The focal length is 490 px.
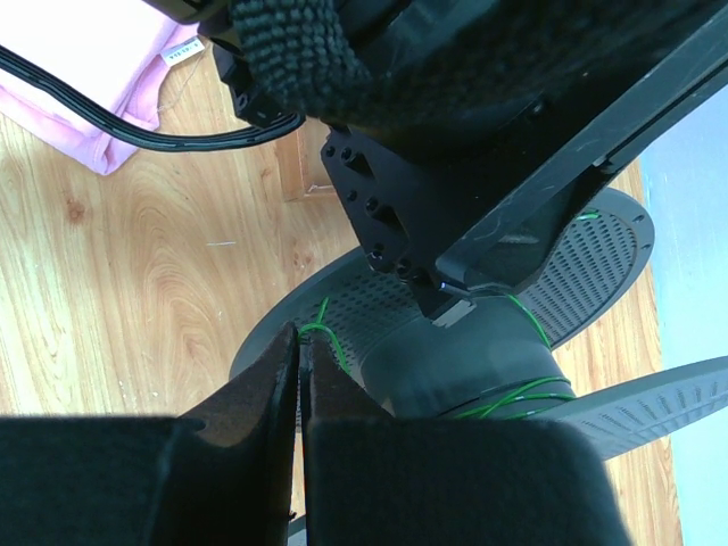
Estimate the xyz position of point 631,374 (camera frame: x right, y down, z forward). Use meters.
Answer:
(0.311, 0.119, 0.596)

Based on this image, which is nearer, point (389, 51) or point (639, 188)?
point (389, 51)

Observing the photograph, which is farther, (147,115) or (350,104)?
(147,115)

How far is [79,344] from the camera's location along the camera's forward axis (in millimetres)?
329

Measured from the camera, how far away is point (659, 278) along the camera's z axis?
0.606 meters

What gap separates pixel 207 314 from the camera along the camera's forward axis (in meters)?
0.370

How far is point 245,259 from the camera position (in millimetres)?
382

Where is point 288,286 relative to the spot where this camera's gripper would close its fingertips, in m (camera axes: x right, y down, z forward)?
(-0.044, -0.008, 0.251)

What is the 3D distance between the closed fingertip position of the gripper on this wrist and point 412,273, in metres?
0.048

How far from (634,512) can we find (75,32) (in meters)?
0.739

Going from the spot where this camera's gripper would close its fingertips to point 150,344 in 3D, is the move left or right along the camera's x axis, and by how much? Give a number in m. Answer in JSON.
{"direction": "left", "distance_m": 0.140}

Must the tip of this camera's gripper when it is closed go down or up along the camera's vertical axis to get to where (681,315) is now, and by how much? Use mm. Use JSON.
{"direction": "down", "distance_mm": 31}

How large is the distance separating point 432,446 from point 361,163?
0.357 feet

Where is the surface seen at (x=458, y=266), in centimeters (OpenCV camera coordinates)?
(2.1, -0.1, 11.3)

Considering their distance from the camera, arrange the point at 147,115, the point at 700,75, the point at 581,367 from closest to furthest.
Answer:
the point at 700,75 → the point at 147,115 → the point at 581,367

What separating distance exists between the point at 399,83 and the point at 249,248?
1.053 feet

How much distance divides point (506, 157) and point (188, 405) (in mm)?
337

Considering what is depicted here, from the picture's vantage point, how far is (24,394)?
31.5cm

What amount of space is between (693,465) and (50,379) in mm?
700

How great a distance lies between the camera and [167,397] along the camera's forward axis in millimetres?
358

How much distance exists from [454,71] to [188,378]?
0.342 m

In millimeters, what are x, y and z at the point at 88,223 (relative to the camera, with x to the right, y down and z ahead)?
(-195, -35, 329)

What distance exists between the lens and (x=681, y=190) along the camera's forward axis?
0.565 metres

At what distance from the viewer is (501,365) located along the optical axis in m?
0.182

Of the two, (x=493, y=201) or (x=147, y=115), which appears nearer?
(x=493, y=201)

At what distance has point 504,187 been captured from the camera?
9.8 centimetres

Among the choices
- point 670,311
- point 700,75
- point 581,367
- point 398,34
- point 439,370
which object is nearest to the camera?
point 398,34
